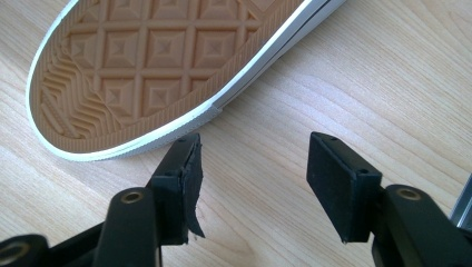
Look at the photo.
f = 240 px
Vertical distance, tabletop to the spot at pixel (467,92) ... 0.0 cm
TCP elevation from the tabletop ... 5.4 cm
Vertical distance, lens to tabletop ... 16.5 cm
